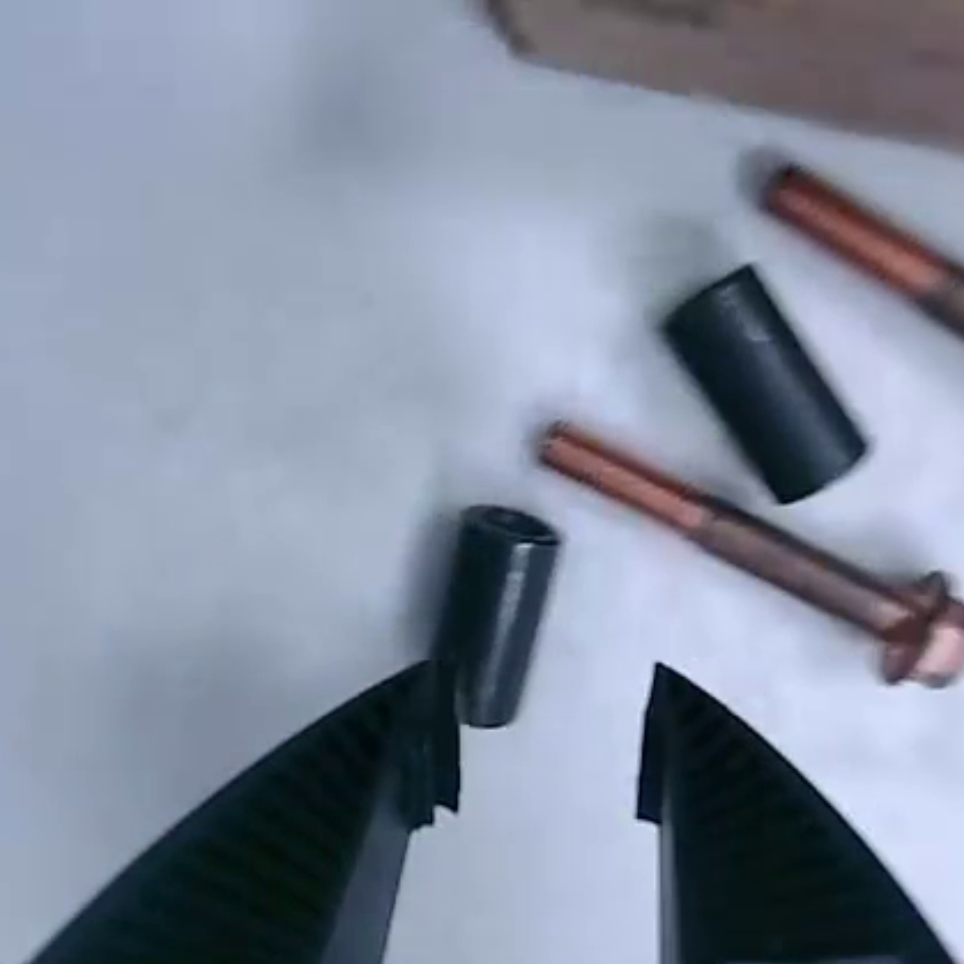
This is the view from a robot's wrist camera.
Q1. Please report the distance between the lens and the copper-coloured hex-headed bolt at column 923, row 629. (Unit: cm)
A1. Maybe 15.9 cm.

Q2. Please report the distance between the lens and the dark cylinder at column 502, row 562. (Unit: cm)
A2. Maybe 16.2 cm.

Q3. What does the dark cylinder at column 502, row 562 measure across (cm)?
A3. Best guess: 1.5 cm.

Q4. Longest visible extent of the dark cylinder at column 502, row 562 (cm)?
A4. Around 3.6 cm long.

